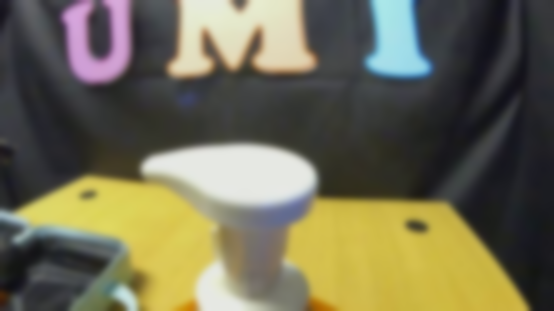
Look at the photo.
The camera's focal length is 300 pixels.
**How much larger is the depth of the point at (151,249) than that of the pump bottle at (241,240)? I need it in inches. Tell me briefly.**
My estimate is 16.4 inches.

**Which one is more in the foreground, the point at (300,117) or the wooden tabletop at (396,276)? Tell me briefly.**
The wooden tabletop at (396,276) is in front.

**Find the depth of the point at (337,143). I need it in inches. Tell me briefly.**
Depth: 29.6 inches.

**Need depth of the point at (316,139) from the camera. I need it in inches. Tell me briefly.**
Roughly 29.7 inches.

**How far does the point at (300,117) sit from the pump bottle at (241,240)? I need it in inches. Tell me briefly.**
Somewhere around 26.7 inches.

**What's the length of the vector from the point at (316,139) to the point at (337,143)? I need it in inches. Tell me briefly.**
Roughly 2.2 inches.

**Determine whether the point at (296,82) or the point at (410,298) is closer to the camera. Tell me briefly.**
Should be the point at (410,298).

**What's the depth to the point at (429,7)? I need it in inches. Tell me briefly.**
Close to 25.4 inches.

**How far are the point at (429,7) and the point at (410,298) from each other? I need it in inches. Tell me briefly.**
My estimate is 32.3 inches.

